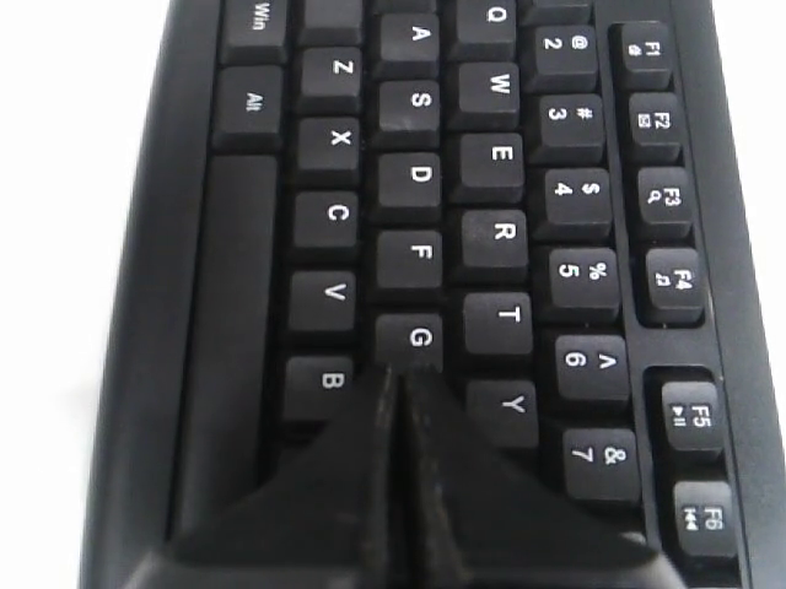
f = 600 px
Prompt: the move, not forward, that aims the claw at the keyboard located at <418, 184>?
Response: 5 mm right and 43 mm up

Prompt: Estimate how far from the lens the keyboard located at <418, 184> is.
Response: about 138 mm

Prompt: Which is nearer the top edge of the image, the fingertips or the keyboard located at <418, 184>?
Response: the keyboard located at <418, 184>

